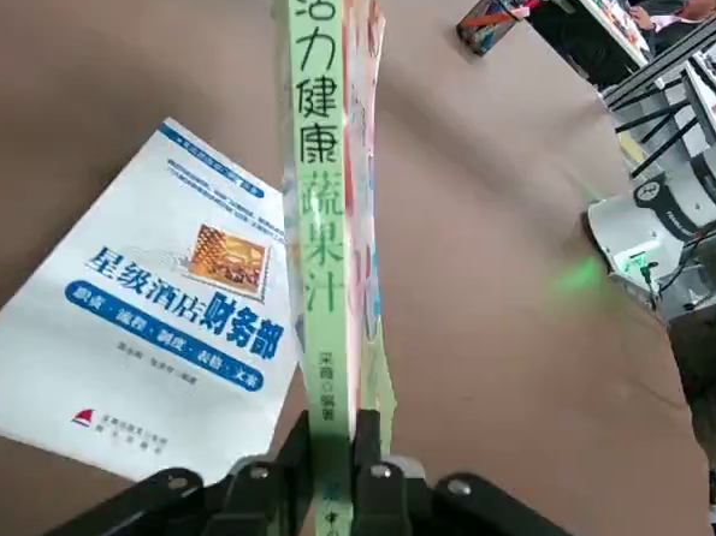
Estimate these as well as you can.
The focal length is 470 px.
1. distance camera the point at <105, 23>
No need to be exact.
~43 cm
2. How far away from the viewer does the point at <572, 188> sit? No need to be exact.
~92 cm
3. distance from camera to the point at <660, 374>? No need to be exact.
~80 cm
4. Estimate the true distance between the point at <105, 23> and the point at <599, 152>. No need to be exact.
~108 cm
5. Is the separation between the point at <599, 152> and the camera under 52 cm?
no
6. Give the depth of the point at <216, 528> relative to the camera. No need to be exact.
~8 cm
